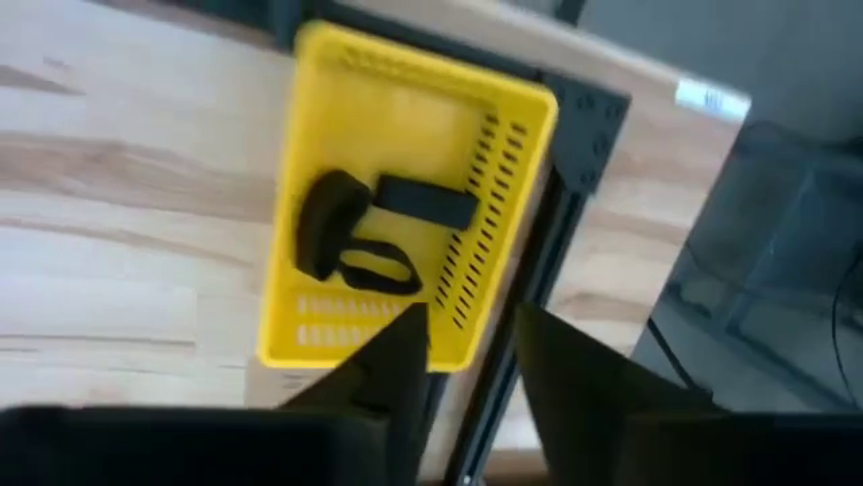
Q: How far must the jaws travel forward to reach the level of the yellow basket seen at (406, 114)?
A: 149 millimeters.
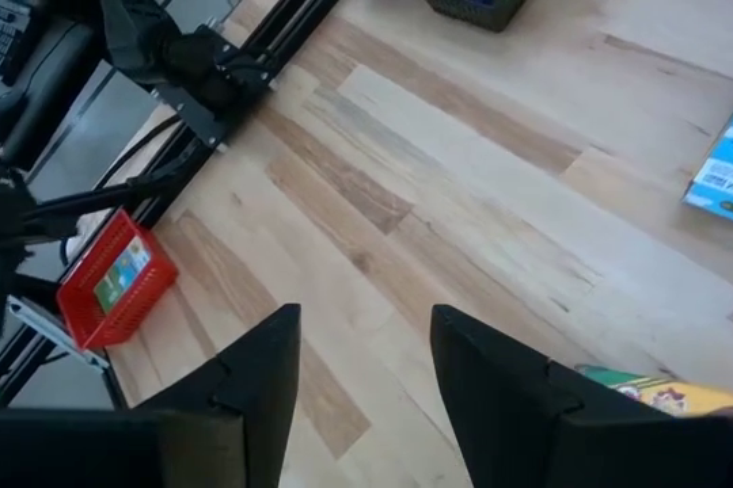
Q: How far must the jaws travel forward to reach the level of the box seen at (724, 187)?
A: 193 millimeters.
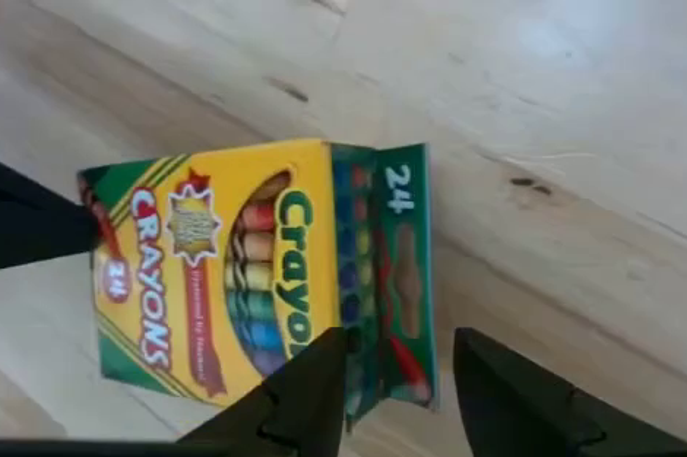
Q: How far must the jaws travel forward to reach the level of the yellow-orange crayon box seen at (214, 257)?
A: 43 millimeters.
